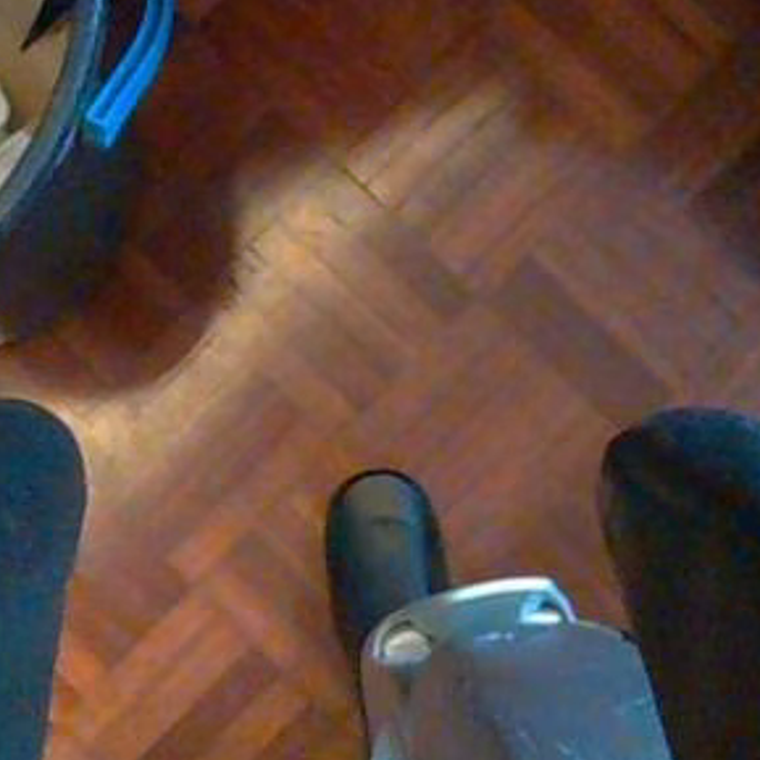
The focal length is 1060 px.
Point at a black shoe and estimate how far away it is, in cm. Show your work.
Position in the image: (382, 524)
Edges: (330, 578), (442, 560)
Size in the image = √((442 − 330)² + (578 − 560)²) = 113 px
Physical size ≈ 6.6 cm
Distance = focal length × physical size ÷ size in the image = 1060 × 6.6 ÷ 113 = 61.9 cm
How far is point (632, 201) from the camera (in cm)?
63.1
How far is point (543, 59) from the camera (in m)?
0.638
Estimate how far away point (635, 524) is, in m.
0.097
